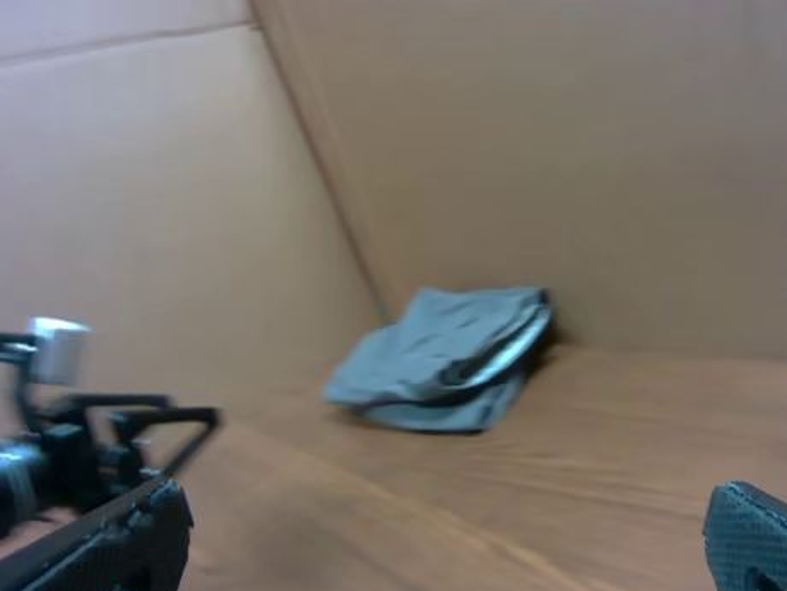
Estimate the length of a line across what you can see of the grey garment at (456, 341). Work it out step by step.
Physical size ≈ 27.5 cm
Opposite edges: (352, 352), (541, 333)
Size in the image = √((541 − 352)² + (352 − 333)²) = 190 px
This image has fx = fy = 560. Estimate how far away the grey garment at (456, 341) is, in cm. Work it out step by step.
Distance = focal length × physical size / size in the image = 560 × 27.5 / 190 = 81.1 cm
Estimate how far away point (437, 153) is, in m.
0.87
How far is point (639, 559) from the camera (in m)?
0.39
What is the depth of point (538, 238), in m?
0.80
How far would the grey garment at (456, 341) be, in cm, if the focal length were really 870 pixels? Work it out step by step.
Distance = focal length × physical size / size in the image = 870 × 27.5 / 190 = 125.9 cm
